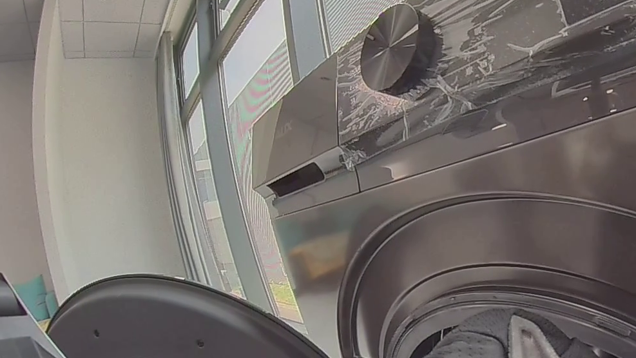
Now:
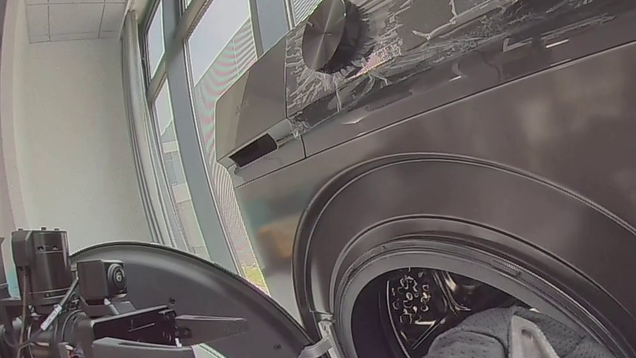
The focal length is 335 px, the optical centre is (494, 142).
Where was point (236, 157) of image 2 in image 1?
[275, 186]
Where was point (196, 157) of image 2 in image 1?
[229, 177]
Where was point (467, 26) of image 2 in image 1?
[583, 38]
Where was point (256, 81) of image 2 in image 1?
[293, 106]
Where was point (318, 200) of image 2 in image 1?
[373, 240]
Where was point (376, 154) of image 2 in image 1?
[452, 191]
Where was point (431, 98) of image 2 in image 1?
[530, 126]
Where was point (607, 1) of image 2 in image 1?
out of view
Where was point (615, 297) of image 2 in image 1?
out of view
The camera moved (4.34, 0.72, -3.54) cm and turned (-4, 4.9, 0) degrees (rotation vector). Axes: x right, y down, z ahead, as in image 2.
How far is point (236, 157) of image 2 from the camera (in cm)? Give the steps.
Same point in image 1: (275, 186)
Lens distortion: too large to triangulate
Depth ≈ 33.7 cm
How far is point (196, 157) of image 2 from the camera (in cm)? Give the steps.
Same point in image 1: (229, 177)
Lens distortion: too large to triangulate
Depth ≈ 188.4 cm
